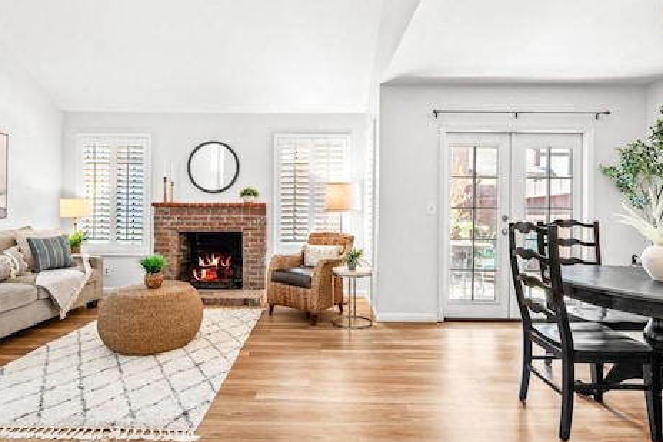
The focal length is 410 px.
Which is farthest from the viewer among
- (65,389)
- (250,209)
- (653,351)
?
(250,209)

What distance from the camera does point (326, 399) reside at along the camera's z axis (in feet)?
8.15

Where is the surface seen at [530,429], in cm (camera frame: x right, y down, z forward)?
(103, 108, 222)

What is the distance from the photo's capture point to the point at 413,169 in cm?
420

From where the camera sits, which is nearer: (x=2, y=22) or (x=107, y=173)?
(x=2, y=22)

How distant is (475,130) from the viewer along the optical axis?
4.22 meters

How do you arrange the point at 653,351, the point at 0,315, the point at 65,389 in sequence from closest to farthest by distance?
the point at 653,351 < the point at 65,389 < the point at 0,315

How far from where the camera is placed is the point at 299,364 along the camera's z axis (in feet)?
9.92

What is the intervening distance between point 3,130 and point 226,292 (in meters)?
3.07

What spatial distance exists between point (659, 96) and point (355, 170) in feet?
10.4

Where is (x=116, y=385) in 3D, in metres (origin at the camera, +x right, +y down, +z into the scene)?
(-1.36, 1.04, 2.56)

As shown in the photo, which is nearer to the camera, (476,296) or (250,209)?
(476,296)

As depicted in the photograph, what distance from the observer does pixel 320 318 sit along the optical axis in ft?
14.1

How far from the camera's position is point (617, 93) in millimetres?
4226

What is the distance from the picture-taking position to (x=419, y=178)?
13.8ft

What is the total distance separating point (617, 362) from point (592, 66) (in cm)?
275

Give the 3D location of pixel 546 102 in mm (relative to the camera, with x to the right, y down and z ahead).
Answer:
(2136, -1186, 4212)

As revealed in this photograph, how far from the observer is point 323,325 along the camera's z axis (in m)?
4.04

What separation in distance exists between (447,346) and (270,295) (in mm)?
1813

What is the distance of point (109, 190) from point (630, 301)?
5513mm

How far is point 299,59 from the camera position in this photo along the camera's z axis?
15.0ft

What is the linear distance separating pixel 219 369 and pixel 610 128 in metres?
4.30

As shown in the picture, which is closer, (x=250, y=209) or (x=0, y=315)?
(x=0, y=315)
